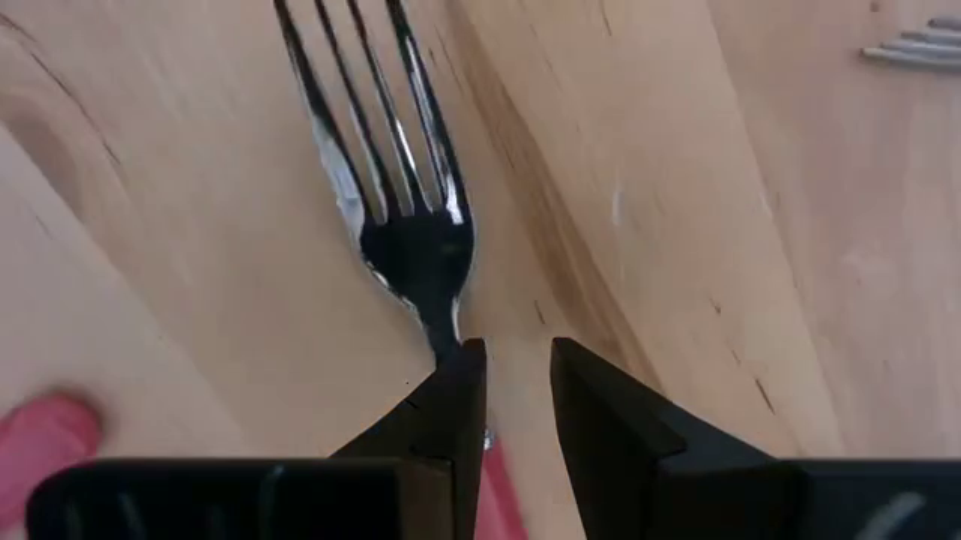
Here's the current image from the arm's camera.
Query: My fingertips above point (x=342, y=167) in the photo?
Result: no
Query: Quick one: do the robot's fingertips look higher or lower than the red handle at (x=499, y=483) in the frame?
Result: higher
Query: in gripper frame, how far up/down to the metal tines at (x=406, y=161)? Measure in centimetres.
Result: up by 4.2 centimetres
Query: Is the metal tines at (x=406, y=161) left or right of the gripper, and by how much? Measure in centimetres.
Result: left by 2.6 centimetres
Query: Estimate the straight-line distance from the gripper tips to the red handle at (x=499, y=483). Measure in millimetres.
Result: about 40 millimetres
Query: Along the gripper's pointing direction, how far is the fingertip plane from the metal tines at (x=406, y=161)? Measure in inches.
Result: about 0.4 inches
